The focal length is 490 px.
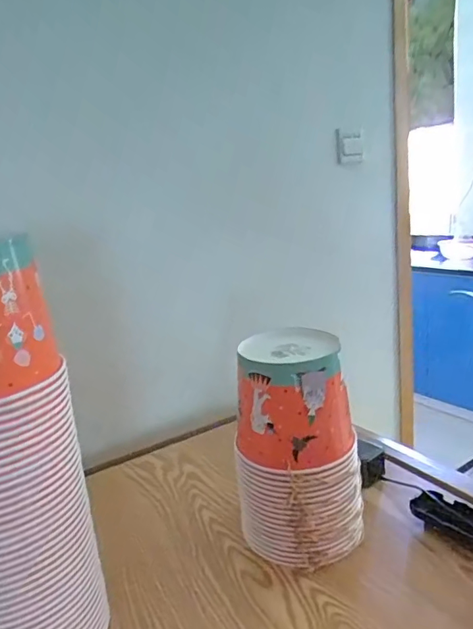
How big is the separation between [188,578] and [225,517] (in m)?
0.113

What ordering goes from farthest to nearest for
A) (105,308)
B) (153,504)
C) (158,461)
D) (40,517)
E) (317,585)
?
(105,308) → (158,461) → (153,504) → (317,585) → (40,517)

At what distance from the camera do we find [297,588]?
0.575m

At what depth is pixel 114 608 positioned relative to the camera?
1.861 feet

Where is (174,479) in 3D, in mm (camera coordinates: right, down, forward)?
(-104, 280, 827)

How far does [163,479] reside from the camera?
2.734 feet

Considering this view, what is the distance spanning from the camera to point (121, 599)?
1.903 feet

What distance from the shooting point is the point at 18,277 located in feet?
1.435

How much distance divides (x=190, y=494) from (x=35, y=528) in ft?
1.043

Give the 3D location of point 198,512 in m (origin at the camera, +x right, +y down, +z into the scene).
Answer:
(-0.057, 0.299, 0.733)

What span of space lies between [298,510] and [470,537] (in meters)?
0.223

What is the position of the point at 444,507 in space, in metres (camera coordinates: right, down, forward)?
(0.274, 0.255, 0.643)

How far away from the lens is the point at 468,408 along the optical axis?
256.2cm

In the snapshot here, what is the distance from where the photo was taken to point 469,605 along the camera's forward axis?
0.541 meters

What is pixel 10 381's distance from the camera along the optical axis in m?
0.429

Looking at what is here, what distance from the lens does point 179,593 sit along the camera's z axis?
0.584 metres

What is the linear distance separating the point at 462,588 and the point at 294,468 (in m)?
0.237

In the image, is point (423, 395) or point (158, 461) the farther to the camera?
point (423, 395)

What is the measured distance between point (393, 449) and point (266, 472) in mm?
342

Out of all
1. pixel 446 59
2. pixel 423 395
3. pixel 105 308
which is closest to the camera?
pixel 105 308

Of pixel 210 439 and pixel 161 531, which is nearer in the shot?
pixel 161 531

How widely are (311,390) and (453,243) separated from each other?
2.266 meters
